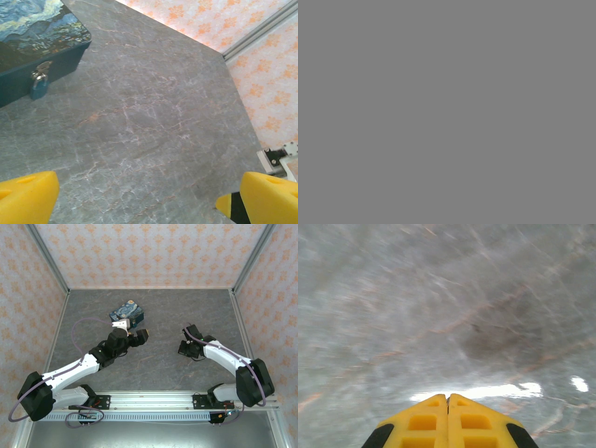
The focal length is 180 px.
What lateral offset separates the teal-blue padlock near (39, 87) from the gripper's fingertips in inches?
Left by 5.7 inches.
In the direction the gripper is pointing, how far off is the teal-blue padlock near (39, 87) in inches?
6.2 inches.
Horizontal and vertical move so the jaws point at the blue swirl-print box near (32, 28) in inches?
Left by 5.4 inches / up by 2.7 inches.
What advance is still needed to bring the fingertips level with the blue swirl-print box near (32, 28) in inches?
6.4 inches.
